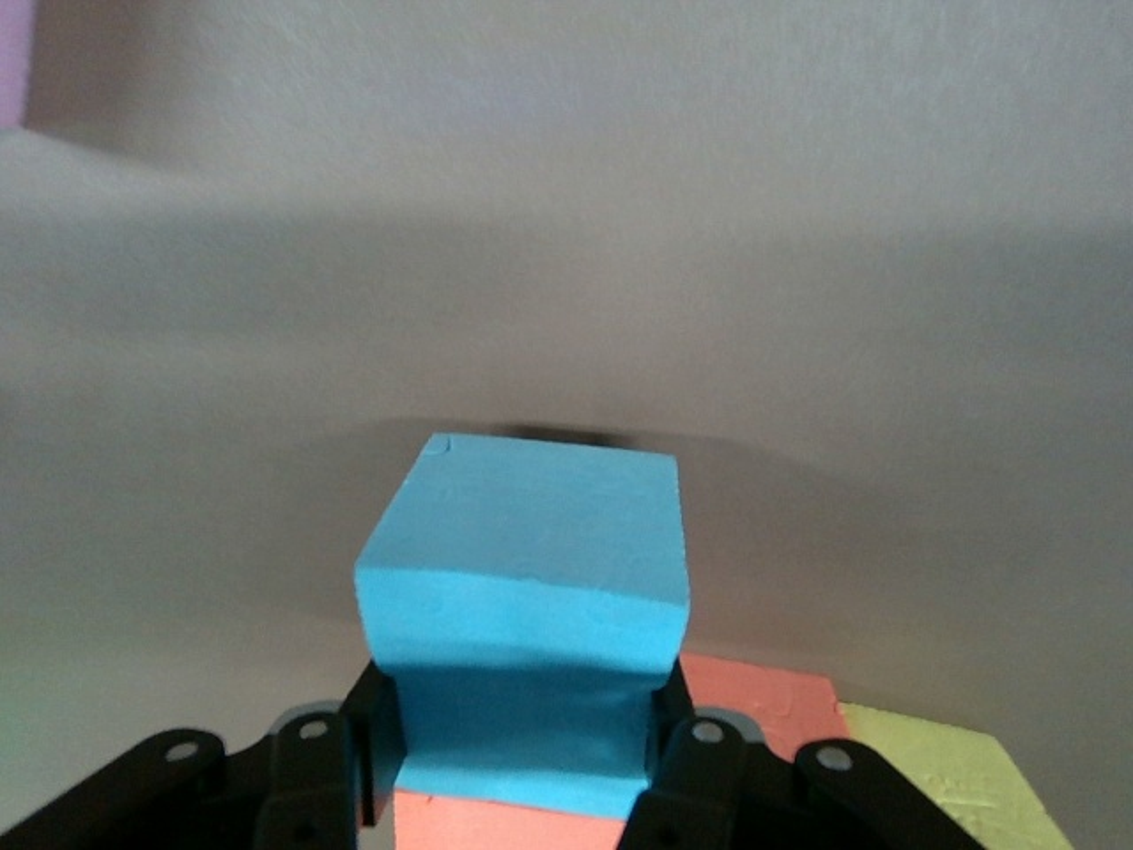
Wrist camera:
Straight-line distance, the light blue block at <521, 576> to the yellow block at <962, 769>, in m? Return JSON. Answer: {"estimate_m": 0.177}
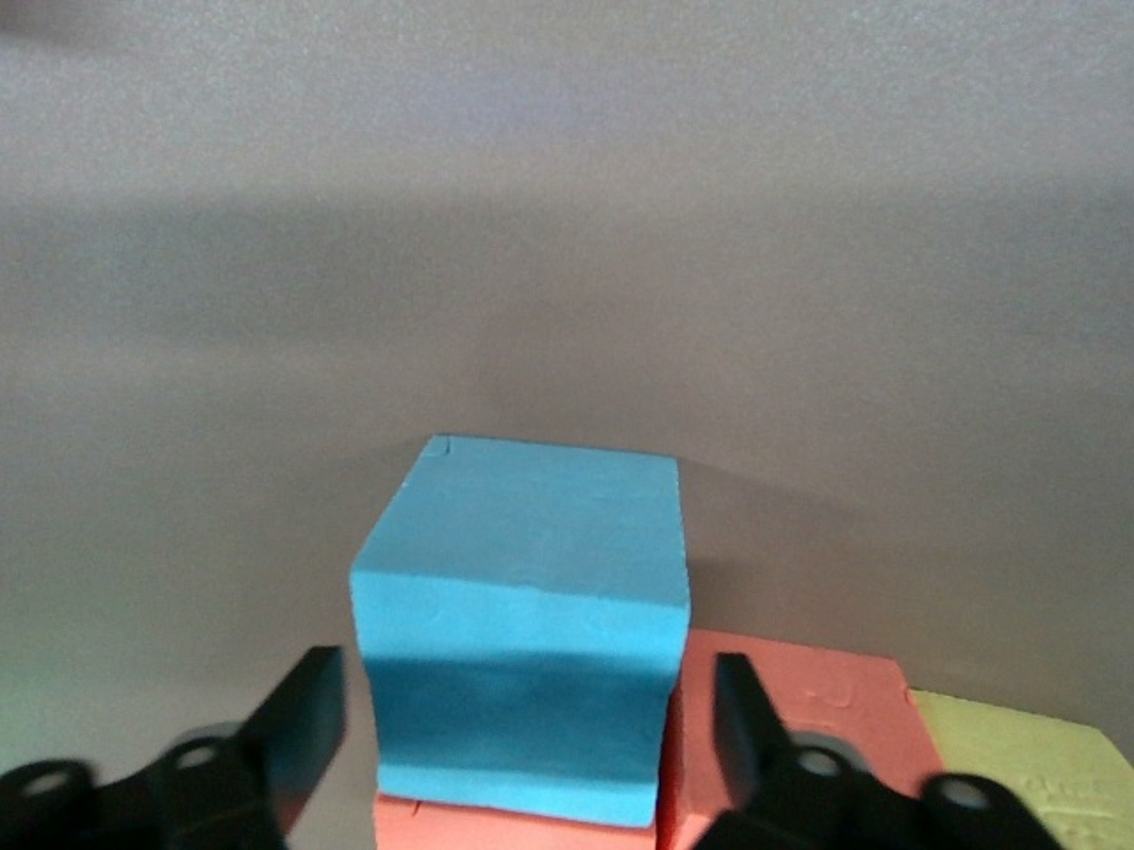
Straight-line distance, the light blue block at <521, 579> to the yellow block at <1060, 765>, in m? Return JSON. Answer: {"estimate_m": 0.158}
